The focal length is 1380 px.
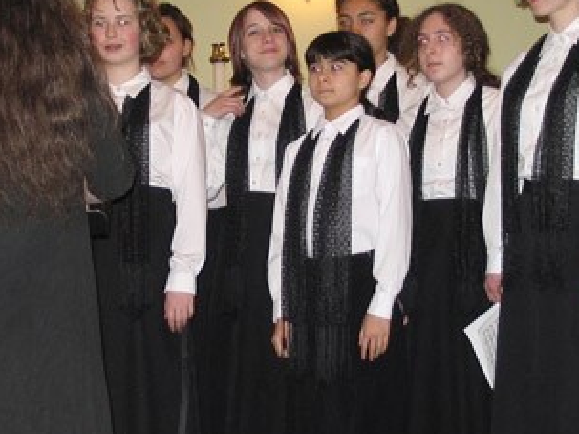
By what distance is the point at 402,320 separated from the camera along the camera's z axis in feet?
13.8

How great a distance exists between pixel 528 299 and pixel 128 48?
1378mm

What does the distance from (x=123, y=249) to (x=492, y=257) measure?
42.8 inches

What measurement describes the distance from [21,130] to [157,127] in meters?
1.39

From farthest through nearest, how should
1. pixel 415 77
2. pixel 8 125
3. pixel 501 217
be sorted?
pixel 415 77
pixel 501 217
pixel 8 125

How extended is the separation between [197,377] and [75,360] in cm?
149

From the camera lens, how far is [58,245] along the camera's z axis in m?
2.88

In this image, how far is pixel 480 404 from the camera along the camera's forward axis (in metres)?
4.34

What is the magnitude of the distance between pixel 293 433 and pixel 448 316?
2.09 ft

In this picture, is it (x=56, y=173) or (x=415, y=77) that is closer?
(x=56, y=173)

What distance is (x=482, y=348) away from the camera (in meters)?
3.99

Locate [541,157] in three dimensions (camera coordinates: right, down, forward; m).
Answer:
(0.69, -0.16, 3.82)

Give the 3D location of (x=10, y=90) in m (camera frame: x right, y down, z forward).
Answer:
(-0.56, -0.25, 2.78)

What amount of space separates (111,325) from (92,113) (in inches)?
54.0

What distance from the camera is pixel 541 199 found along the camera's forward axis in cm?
381

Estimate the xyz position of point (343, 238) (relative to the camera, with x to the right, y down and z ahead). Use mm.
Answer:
(159, 63, 4113)

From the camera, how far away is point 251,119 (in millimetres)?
4734

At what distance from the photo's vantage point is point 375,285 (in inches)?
163

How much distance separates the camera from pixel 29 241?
285cm

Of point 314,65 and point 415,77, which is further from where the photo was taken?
point 415,77

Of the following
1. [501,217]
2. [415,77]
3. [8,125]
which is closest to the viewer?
[8,125]

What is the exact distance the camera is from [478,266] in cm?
433
